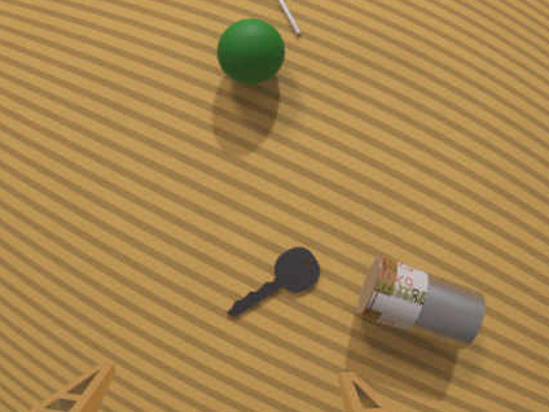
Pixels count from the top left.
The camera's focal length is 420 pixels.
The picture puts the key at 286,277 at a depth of 22 cm.
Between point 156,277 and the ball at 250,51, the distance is 13 cm.
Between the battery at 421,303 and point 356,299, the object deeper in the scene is point 356,299.
